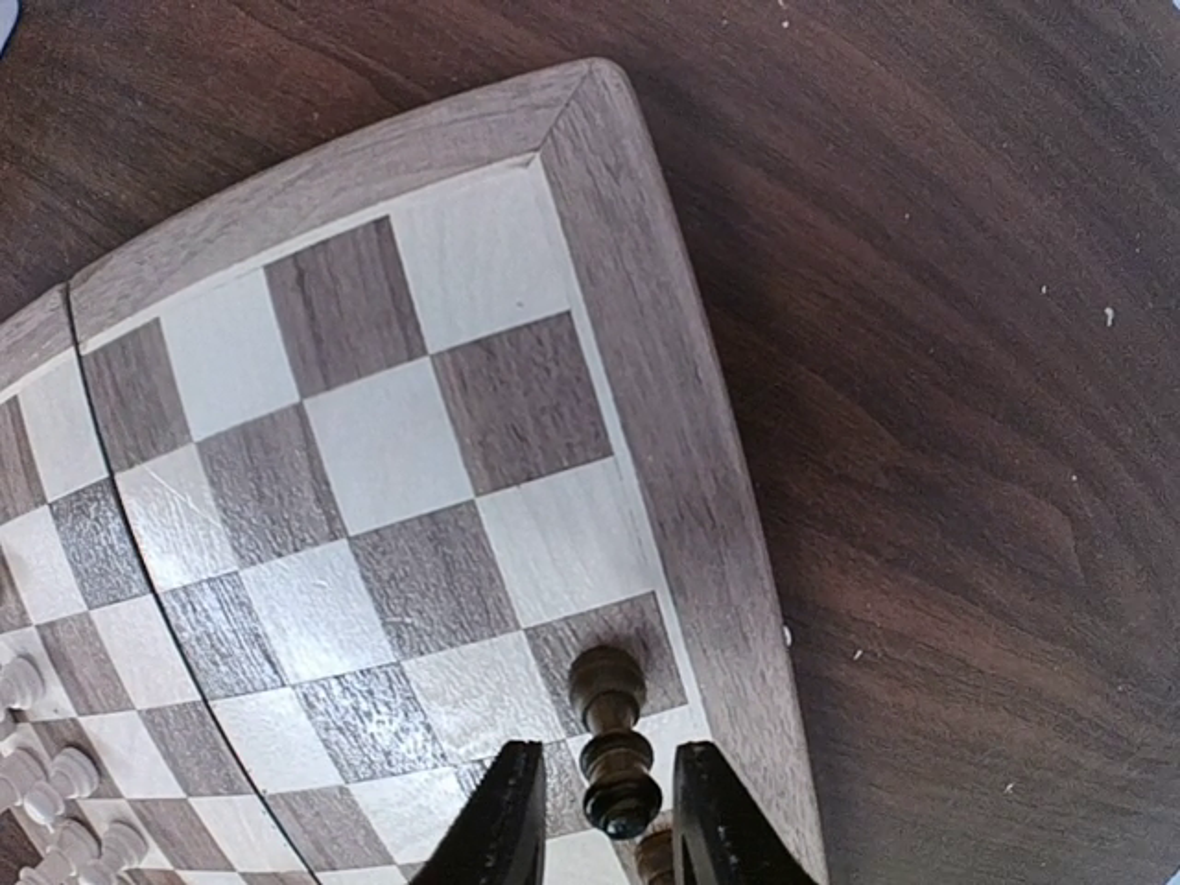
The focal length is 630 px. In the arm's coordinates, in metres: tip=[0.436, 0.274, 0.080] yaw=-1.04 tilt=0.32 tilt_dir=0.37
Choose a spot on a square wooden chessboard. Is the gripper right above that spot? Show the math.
Square wooden chessboard: pixel (371, 443)
Going straight down, the gripper lands at: (609, 773)
Gap right in the image ≈ -0.045 m
Gap up in the image ≈ 0.052 m
Image right, in the arm's axes = (cos(yaw), sin(yaw)) = (cos(-1.04), sin(-1.04)) = (0.506, -0.862)
Image up, in the arm's axes = (-sin(yaw), cos(yaw)) = (0.862, 0.506)
Move = gap right × image right + gap up × image up = -0.045 × (0.506, -0.862) + 0.052 × (0.862, 0.506) = (0.022, 0.065) m
New position = tip + move = (0.436, 0.274) + (0.022, 0.065) = (0.458, 0.339) m
Length of the move = √(0.022² + 0.065²) = 0.069 m
Lined up (within 0.02 m)? 0.069 ≥ 0.02, so no
